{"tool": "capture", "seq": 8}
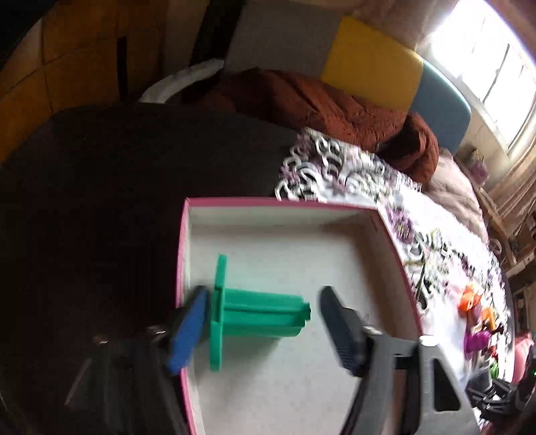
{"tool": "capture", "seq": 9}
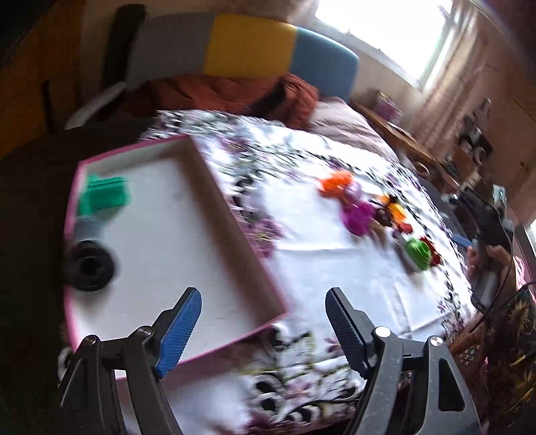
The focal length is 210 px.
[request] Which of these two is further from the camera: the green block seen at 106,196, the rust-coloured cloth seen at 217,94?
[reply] The rust-coloured cloth
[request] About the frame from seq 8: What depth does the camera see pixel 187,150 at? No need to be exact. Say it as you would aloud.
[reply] Twenty-three centimetres
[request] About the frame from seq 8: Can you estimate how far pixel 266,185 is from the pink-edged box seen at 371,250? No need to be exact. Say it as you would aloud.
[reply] Thirteen centimetres
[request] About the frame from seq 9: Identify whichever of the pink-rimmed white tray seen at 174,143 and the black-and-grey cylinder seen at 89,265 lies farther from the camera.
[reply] The pink-rimmed white tray
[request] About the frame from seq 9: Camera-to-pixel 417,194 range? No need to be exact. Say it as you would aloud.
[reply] Forty-nine centimetres
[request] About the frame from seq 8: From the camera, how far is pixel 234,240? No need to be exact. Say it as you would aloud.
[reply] Seventeen centimetres
